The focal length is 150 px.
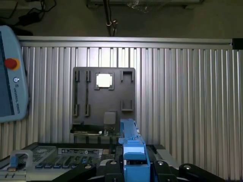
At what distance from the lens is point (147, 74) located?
19.92 inches

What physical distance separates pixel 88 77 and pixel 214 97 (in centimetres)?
42.7

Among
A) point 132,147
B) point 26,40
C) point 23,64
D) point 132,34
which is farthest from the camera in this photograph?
point 132,34

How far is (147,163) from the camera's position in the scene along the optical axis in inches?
3.96

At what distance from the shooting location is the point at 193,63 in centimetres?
51.3

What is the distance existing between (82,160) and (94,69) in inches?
10.95

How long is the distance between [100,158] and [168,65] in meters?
0.367

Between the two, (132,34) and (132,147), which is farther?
(132,34)

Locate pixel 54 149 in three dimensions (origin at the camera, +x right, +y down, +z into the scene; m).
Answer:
(-0.203, 0.174, 0.454)

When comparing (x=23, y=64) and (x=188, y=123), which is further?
(x=188, y=123)

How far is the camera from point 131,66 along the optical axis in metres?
0.504

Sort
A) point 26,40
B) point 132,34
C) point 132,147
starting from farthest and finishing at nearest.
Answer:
point 132,34 → point 26,40 → point 132,147

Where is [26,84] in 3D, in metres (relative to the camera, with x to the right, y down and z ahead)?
(-0.295, -0.025, 0.461)

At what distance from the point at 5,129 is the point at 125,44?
487mm

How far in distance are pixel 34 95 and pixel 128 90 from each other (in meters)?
0.311

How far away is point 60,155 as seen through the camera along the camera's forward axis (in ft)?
1.501

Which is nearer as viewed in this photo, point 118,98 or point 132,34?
point 118,98

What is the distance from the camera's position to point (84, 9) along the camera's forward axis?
1355 mm

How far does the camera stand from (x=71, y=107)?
495 millimetres

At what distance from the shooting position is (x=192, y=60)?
51.3 cm

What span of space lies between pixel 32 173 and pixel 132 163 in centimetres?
32.0

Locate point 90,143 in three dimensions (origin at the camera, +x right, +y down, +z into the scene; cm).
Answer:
(-10.2, 16.6, 48.9)

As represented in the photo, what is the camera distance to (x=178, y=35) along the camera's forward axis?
135.8 centimetres
